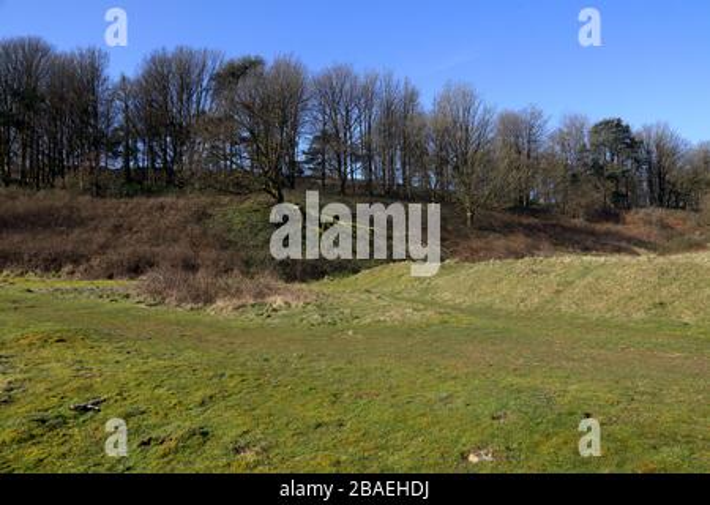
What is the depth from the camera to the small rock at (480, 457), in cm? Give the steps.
Edge pixels: (466, 458), (493, 454)
Real span parallel to the image plane: about 34.3 cm
Span in pixels = sqrt((493 - 466)^2 + (458 - 454)^2) = 27 px
Focal length: about 610 px
Distance = focal length * real span / span in pixels = 610 * 34.3 / 27 = 774.9 cm
